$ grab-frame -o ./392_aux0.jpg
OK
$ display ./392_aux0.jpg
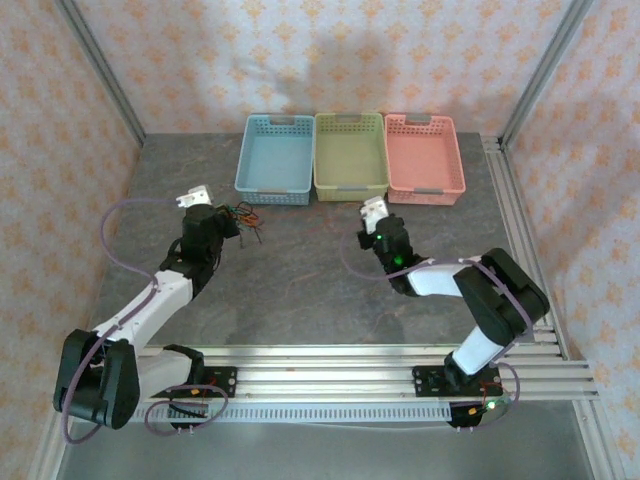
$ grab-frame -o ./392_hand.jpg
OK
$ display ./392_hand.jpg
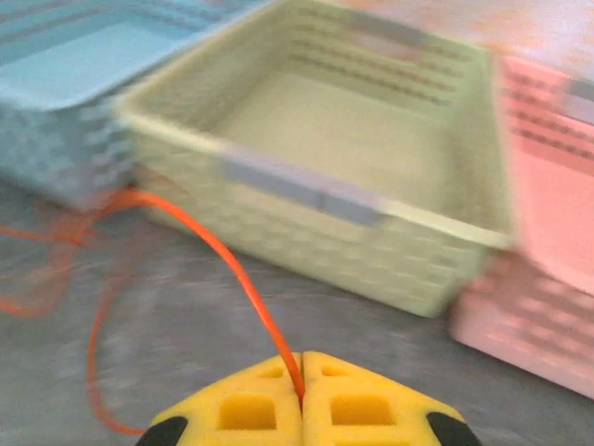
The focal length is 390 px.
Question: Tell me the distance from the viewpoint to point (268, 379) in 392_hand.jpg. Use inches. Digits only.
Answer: 3.0

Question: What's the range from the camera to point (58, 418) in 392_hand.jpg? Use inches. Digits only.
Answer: 6.7

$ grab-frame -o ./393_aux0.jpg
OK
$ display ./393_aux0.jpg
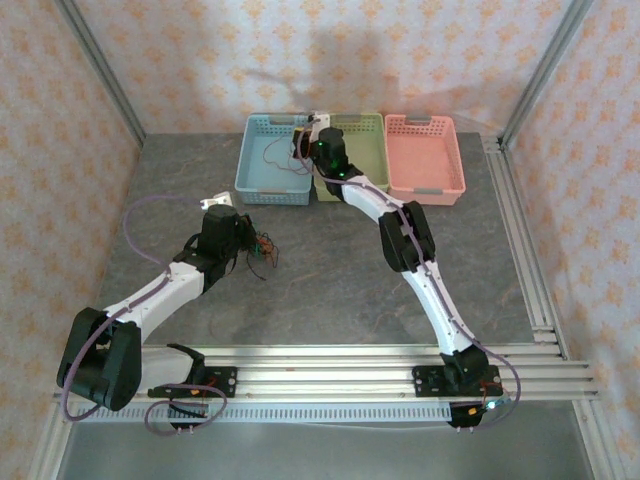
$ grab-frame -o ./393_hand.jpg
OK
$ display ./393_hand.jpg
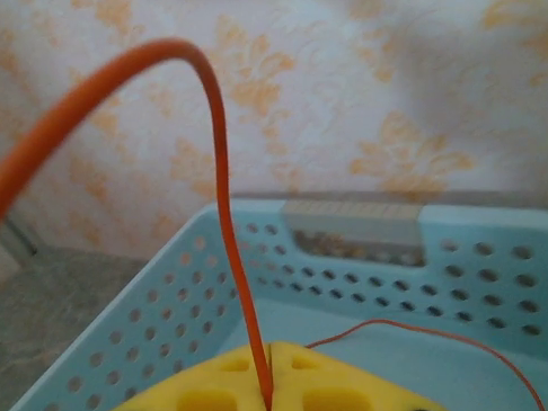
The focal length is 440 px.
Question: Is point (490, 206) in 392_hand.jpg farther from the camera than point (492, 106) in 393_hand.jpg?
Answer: Yes

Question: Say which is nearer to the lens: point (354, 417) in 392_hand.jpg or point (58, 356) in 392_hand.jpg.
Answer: point (354, 417) in 392_hand.jpg

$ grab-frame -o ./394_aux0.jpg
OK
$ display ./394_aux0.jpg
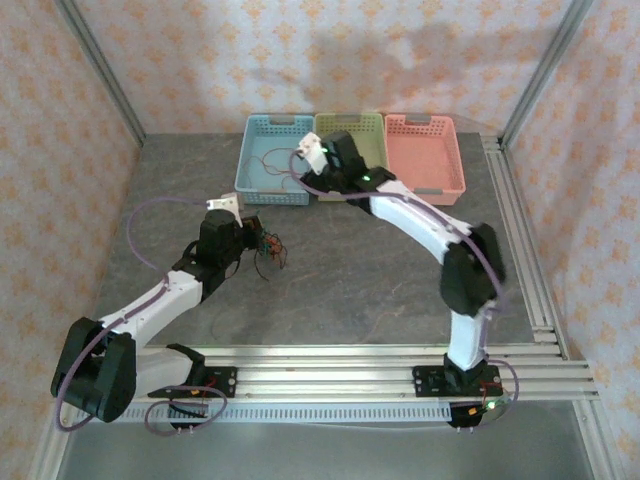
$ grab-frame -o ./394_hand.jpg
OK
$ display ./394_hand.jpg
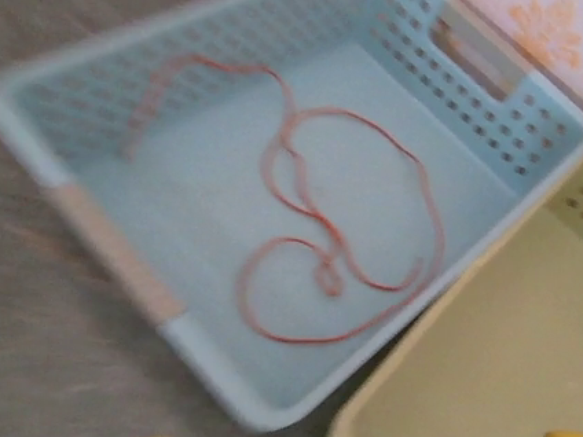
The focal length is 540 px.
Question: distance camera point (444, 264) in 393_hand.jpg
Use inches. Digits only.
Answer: 8.1

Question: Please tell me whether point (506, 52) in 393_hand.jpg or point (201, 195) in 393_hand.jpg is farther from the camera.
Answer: point (201, 195) in 393_hand.jpg

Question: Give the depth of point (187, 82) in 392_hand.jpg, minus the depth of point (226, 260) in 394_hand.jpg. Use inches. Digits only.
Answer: -3.0

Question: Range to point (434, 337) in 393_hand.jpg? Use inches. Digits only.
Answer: 9.4

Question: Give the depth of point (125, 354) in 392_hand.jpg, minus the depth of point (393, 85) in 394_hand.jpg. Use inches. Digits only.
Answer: -9.6

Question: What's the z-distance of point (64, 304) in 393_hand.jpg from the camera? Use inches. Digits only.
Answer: 16.6

